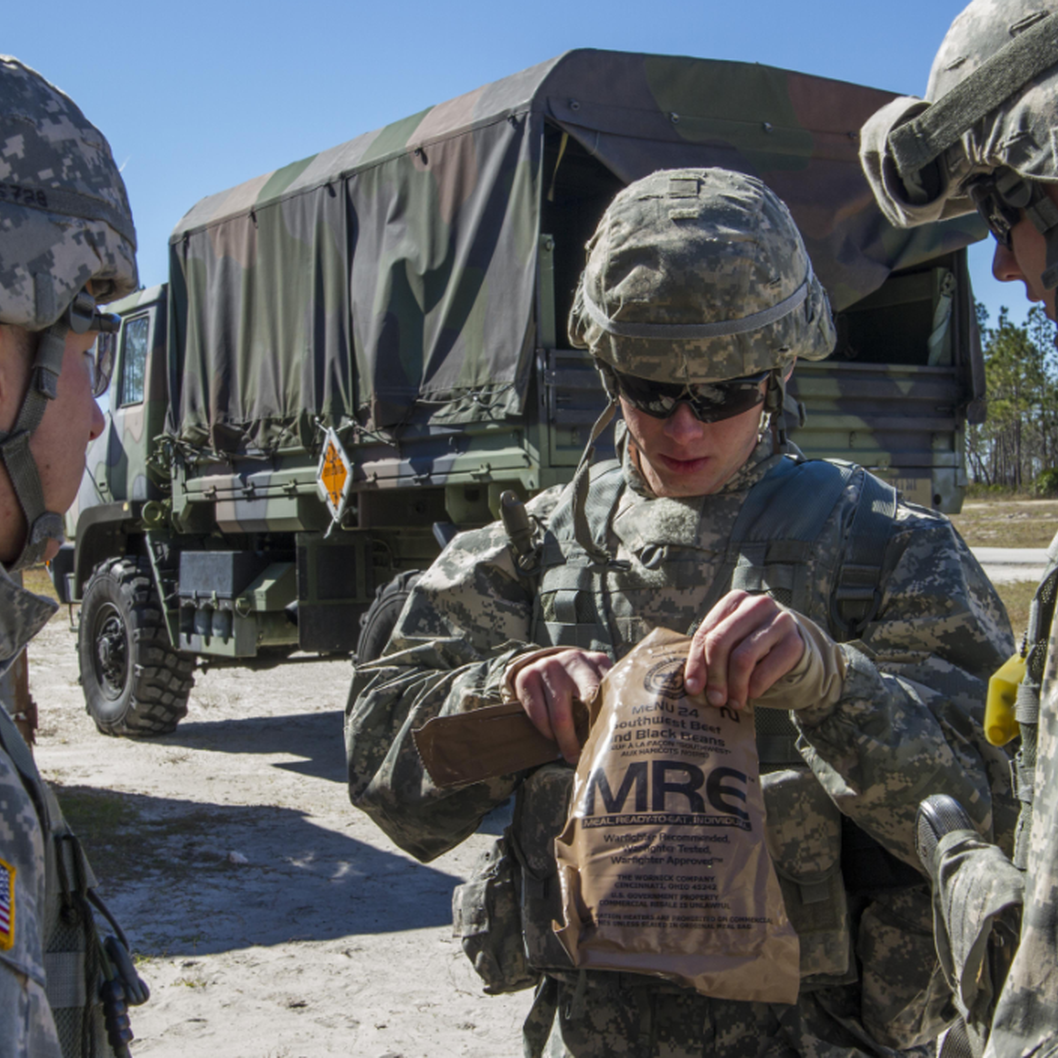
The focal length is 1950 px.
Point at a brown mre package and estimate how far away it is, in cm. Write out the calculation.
Pixel: (672, 842)
Opposite edges: (634, 648), (708, 995)
Size in the image = sqrt((708 - 634)**2 + (995 - 648)**2) = 355 px
True size ~ 29.6 cm
Distance from the camera = focal length * true size / size in the image = 1950 * 29.6 / 355 = 162.6 cm
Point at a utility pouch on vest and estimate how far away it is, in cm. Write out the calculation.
Pixel: (540, 861)
Opposite edges: (541, 968), (543, 767)
Size in the image = sqrt((543 - 541)**2 + (968 - 767)**2) = 201 px
True size ~ 19.1 cm
Distance from the camera = focal length * true size / size in the image = 1950 * 19.1 / 201 = 185.3 cm
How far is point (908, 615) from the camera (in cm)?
182.4
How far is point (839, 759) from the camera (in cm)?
172.8
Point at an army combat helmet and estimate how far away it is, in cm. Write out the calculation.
Pixel: (695, 299)
Opposite edges: (577, 541), (765, 185)
Size in the image = sqrt((765 - 577)**2 + (541 - 185)**2) = 403 px
True size ~ 39.3 cm
Distance from the camera = focal length * true size / size in the image = 1950 * 39.3 / 403 = 190.2 cm
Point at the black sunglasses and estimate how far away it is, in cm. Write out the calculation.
Pixel: (693, 395)
Opposite edges: (618, 389), (761, 397)
Size in the image = sqrt((761 - 618)**2 + (397 - 389)**2) = 143 px
True size ~ 14.1 cm
Distance from the camera = focal length * true size / size in the image = 1950 * 14.1 / 143 = 192.3 cm
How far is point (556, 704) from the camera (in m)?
1.752
